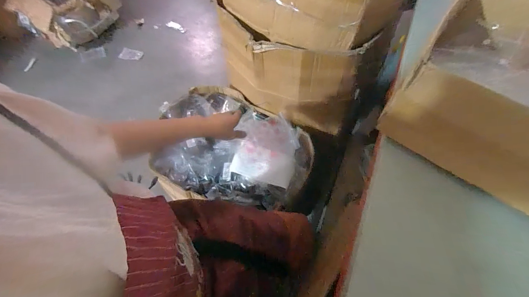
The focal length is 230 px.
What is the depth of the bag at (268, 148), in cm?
83.1
